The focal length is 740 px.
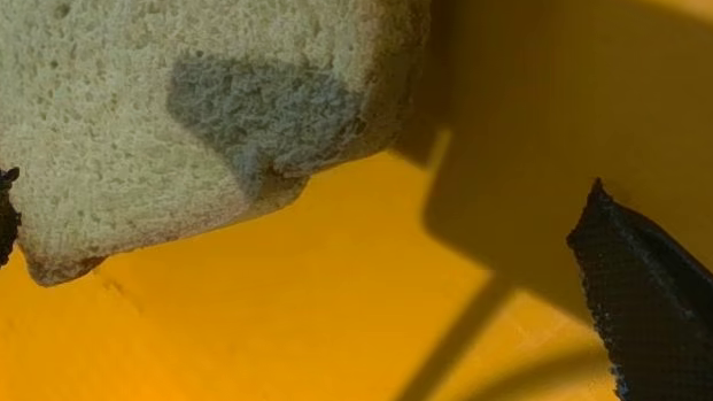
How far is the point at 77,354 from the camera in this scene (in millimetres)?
245

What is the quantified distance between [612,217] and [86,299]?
17.2cm

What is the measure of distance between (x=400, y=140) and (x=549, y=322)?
4.7cm

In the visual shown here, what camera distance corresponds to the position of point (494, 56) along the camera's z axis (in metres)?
0.145

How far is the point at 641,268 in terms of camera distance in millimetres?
108

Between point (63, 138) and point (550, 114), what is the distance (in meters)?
0.109

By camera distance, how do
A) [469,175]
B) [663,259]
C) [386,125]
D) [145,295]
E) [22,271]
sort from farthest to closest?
[22,271]
[145,295]
[469,175]
[386,125]
[663,259]

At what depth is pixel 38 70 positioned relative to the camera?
170mm

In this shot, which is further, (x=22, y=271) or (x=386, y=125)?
(x=22, y=271)

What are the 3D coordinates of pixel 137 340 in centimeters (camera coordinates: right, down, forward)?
(-7.0, 4.5, 22.5)

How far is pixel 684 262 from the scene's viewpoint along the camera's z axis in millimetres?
106

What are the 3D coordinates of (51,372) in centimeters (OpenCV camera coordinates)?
(-11.5, 6.5, 25.8)

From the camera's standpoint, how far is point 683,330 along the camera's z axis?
9.6cm

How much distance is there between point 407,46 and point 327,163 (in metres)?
0.025

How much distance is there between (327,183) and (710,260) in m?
0.077

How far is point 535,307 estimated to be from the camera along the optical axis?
153 mm

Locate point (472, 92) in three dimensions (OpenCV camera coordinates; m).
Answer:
(0.021, -0.021, 0.149)

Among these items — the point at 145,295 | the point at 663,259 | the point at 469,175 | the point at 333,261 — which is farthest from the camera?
the point at 145,295

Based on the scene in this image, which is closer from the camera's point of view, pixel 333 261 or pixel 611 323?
pixel 611 323

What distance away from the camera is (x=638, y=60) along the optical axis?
13.3cm

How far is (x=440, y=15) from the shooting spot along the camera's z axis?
0.488 ft

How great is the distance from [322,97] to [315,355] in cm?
8.2

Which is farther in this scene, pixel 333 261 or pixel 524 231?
pixel 333 261
